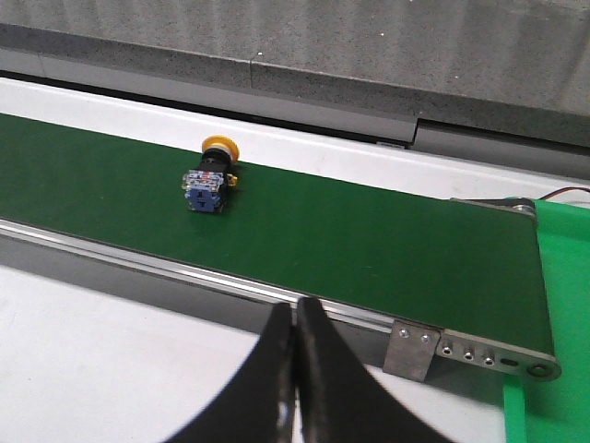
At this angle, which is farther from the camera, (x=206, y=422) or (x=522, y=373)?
(x=522, y=373)

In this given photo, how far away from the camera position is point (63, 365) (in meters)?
0.375

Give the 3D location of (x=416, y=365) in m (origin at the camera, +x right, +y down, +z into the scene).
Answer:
(0.098, 0.121, 0.359)

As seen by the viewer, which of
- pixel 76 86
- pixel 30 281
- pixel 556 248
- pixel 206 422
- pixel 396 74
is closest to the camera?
pixel 206 422

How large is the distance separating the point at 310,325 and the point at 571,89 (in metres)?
0.601

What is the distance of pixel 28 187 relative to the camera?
17.19 inches

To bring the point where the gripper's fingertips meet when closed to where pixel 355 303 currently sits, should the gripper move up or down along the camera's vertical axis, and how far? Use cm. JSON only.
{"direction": "down", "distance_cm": 3.8}

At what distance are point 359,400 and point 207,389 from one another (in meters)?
0.326

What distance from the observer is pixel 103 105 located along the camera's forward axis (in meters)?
0.704

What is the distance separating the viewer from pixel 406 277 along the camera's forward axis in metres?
0.366

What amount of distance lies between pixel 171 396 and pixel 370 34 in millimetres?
558

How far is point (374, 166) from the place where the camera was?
1.956 feet

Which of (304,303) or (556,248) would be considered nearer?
(304,303)

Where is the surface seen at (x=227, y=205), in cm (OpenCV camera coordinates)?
(-6.1, -0.5, 42.6)

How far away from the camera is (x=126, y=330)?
15.81 inches

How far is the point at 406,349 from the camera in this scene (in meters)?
0.351

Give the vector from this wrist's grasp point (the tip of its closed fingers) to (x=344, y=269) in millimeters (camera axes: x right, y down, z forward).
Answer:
(40, 16, 253)

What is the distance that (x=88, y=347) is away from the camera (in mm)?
389

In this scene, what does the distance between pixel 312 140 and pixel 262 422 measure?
591 mm

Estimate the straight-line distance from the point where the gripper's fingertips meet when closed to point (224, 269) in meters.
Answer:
0.258

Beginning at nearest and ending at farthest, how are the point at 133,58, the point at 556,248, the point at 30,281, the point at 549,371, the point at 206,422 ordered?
the point at 206,422 < the point at 549,371 < the point at 30,281 < the point at 556,248 < the point at 133,58

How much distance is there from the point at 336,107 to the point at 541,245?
11.74 inches

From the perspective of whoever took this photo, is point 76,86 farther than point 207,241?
Yes

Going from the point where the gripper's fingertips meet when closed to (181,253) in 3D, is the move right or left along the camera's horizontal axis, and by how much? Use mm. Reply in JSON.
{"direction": "left", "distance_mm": 95}

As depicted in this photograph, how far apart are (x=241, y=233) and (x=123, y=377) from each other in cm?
14.9

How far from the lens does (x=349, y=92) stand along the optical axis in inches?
22.81

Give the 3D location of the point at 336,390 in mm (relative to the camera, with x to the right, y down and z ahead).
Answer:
(7, 29, 73)
